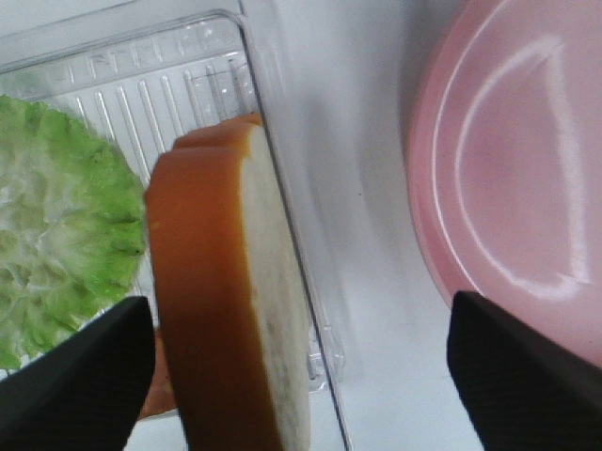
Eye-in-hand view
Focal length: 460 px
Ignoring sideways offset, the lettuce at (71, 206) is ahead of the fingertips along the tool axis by 10.8 centimetres.
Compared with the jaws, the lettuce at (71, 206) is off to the left.
